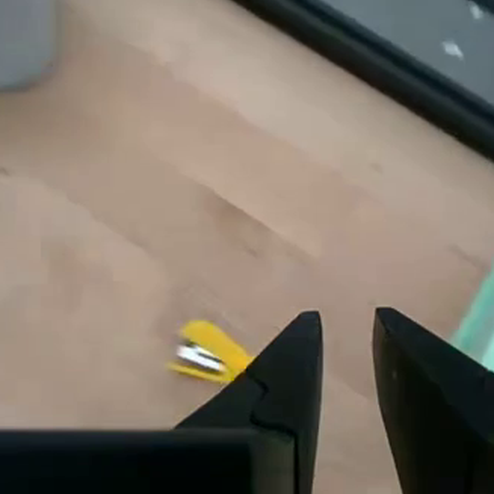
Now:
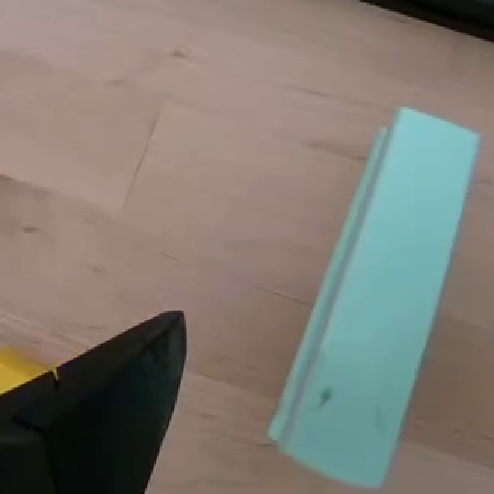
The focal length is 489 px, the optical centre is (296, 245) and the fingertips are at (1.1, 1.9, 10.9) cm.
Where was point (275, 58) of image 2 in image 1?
[437, 187]
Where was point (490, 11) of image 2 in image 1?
out of view
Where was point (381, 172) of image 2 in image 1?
out of view
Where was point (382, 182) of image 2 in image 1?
out of view
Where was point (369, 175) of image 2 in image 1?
out of view
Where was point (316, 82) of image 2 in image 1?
[461, 210]
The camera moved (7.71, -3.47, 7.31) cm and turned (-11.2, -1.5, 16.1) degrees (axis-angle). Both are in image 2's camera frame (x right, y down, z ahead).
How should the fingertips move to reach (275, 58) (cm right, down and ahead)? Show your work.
Same point in image 1: (437, 187)
Lens distortion: small
Without the rotation = (437, 187) rotated by (11.2, 1.5, -16.1) degrees = (422, 45)
Shift in x = 422 − 275 = 147 px
Pixels from centre = 422 − 296 = 126 px
Depth = (focal length × move right − pixels from centre × move ahead) ÷ shift = (489 × 7.71 − 126 × 7.31) ÷ 147 = (3770.19 − 921.06) ÷ 147 = 2849.13 ÷ 147 = 19.4 cm
Right of the camera = (x − centre x) × depth ÷ focal length = (275 − 296) × 19.4 ÷ 489 = -0.8 cm
Down from the camera = (y − centre y) × depth ÷ focal length = (58 − 245) × 19.4 ÷ 489 = -7.4 cm
From the fingertips = (right, down, depth) − fingertips = (-0.8, -7.4, 19.4) − (1.1, 1.9, 10.9) = (-1.9, -9.3, 8.5) cm
Between the fingers? no
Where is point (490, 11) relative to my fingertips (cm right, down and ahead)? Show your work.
Same point in image 1: out of view, so can't triangulate
Depth ≈ 18.1 cm
Right of the camera = (x − centre x) × depth ÷ focal length = (490 − 296) × 18.1 ÷ 489 = 7.2 cm
Down from the camera = (y − centre y) × depth ÷ focal length = (11 − 245) × 18.1 ÷ 489 = -8.7 cm
From the fingertips = (right, down, depth) − fingertips = (7.2, -8.7, 18.1) − (1.1, 1.9, 10.9) = (6.1, -10.6, 7.2) cm
Between the fingers? no
